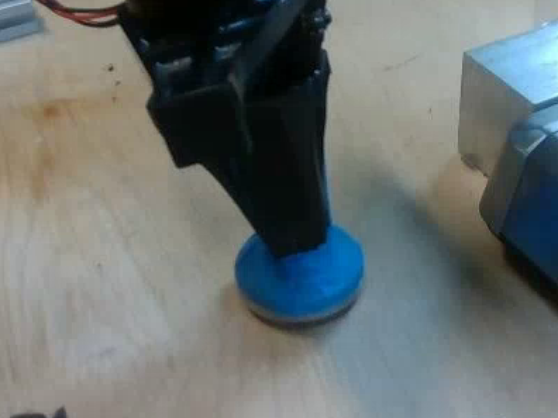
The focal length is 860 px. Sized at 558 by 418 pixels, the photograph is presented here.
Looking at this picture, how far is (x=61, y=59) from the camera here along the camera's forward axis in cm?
50.9

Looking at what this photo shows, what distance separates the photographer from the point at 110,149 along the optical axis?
43.3cm

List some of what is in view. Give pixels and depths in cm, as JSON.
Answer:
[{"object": "blue tamper", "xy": [299, 275], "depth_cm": 31.8}]

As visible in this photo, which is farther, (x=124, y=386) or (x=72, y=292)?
(x=72, y=292)

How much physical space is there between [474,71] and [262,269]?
0.130m

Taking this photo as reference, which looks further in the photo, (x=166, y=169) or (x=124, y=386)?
(x=166, y=169)

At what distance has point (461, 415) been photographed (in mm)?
286

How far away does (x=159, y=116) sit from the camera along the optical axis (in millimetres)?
216

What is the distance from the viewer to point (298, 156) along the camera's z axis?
0.276 metres

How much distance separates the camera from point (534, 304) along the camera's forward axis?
323 mm

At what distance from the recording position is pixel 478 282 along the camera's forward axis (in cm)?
33.5

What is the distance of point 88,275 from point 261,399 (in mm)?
102

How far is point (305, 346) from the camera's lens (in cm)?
31.7

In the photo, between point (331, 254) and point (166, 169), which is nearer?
point (331, 254)

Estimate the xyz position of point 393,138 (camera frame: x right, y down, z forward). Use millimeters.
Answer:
(56, -34, 419)

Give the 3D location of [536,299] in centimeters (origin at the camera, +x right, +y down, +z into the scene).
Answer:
(9.8, 3.5, 32.5)

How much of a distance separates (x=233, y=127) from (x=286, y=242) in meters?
0.094

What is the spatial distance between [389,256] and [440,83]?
13.8 centimetres
